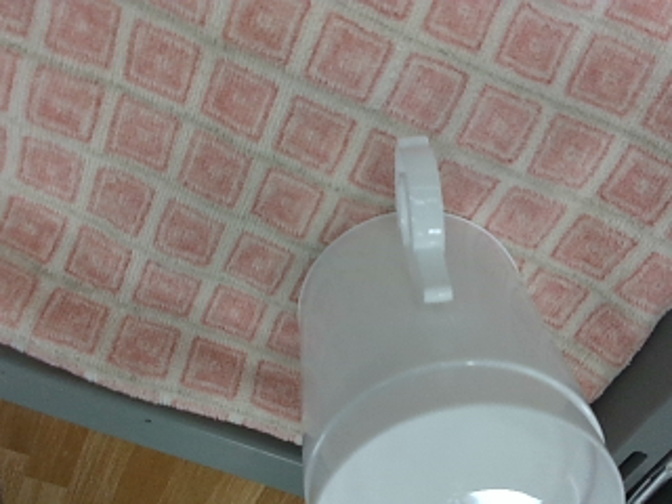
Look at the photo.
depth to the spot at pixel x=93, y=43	170 mm
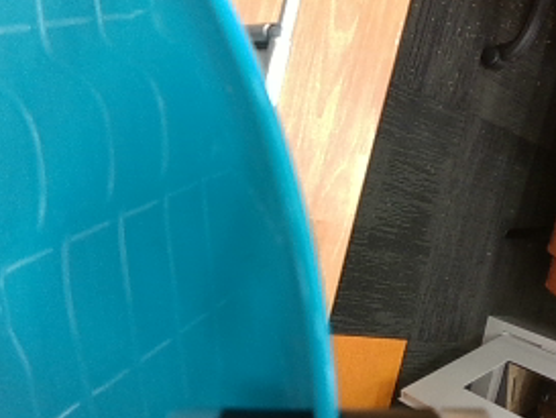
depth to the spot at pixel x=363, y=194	1433 mm
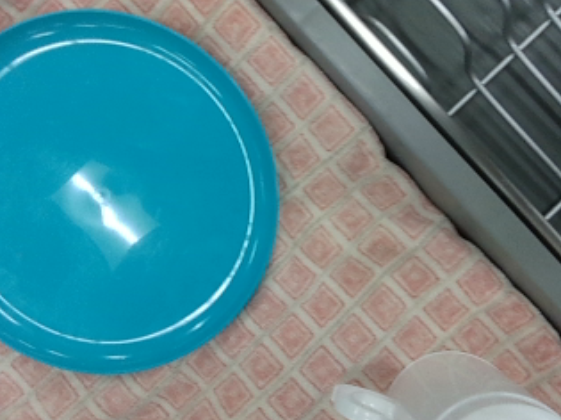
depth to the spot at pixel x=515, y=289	271 mm
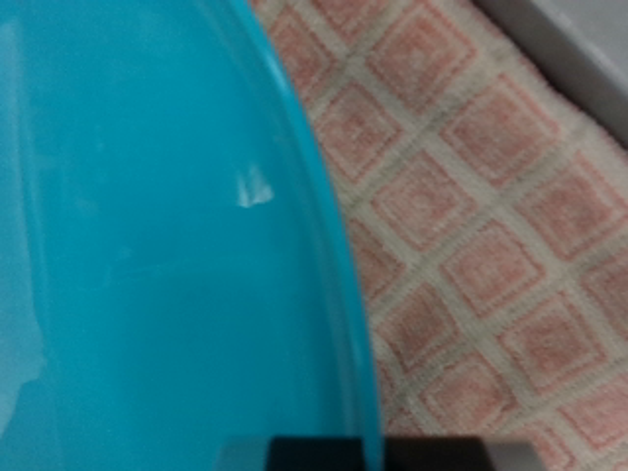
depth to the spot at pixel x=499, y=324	136 mm
